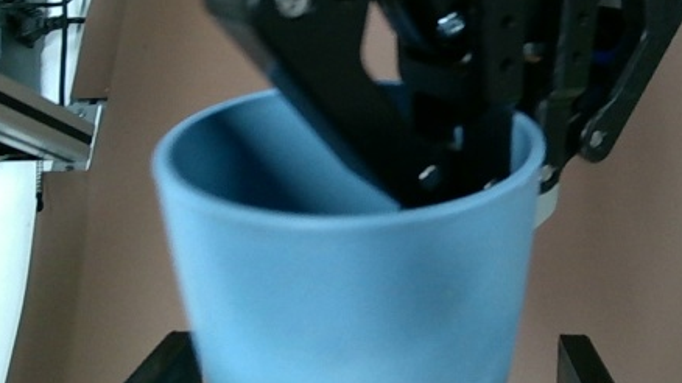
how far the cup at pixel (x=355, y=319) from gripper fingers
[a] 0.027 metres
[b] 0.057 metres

b

